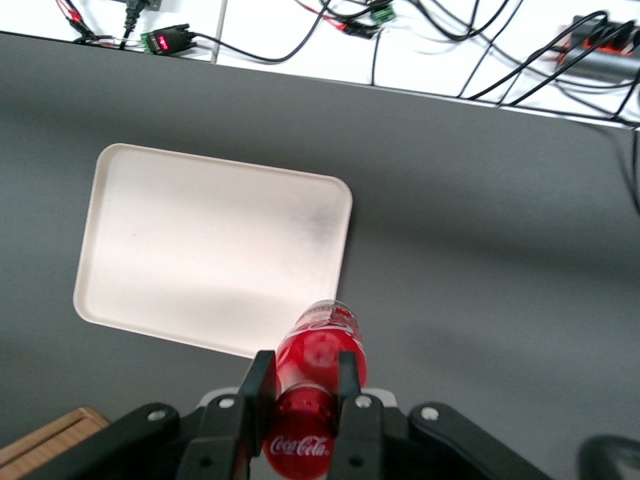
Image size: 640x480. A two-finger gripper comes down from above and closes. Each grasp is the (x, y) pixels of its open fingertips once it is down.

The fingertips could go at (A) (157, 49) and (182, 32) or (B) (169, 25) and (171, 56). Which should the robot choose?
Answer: B

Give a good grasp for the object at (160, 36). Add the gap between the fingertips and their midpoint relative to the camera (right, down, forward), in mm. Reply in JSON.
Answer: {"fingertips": [[169, 22], [171, 59]], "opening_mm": 56, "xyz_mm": [-225, -291, 557]}

